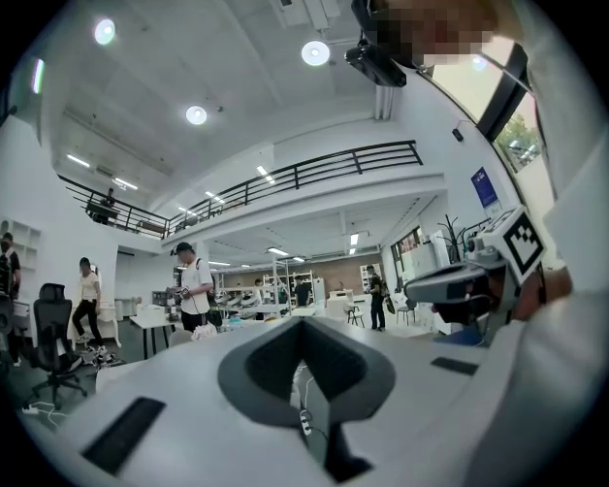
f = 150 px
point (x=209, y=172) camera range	398 centimetres
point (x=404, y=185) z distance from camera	214 centimetres
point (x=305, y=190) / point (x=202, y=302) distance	236 centimetres
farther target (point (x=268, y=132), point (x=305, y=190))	Point (x=268, y=132)
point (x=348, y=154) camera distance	277 centimetres
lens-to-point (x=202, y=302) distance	153 centimetres
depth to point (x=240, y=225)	290 centimetres
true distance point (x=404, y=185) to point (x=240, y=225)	324 centimetres
